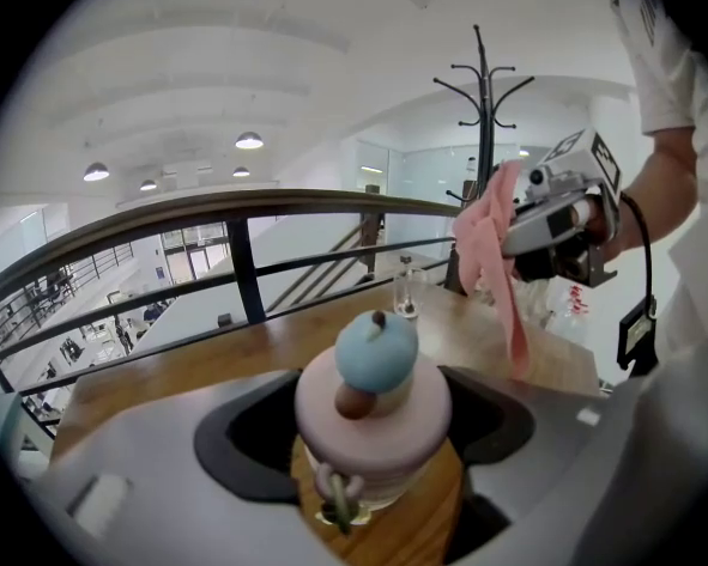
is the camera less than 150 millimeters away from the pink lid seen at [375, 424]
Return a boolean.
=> true
